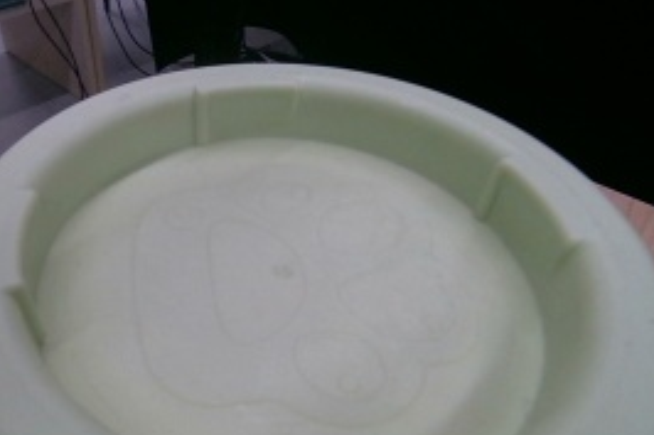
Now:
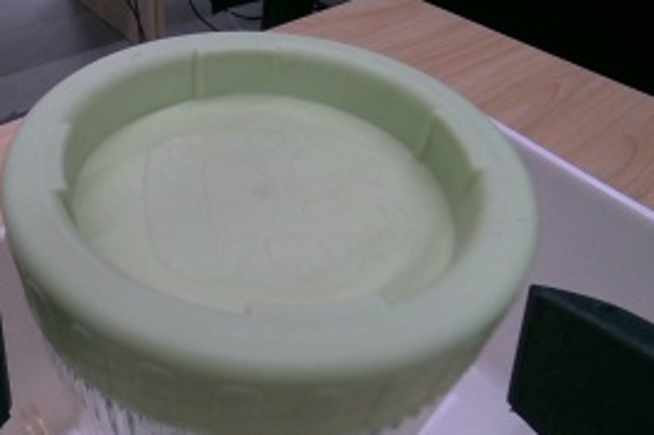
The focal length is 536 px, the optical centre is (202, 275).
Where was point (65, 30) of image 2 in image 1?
[8, 88]
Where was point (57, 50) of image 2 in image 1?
[2, 108]
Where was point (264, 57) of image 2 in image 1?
moved
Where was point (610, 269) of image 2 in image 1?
hidden
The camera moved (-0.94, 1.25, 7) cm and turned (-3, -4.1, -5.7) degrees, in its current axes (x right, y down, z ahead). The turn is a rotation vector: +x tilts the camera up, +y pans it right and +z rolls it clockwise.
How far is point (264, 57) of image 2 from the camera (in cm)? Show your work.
Match in image 1: it moved, so can't triangulate
Depth by eye ≈ 10.4 cm
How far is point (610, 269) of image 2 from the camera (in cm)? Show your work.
Match in image 1: hidden, so can't triangulate
Depth by eye ≈ 16.0 cm
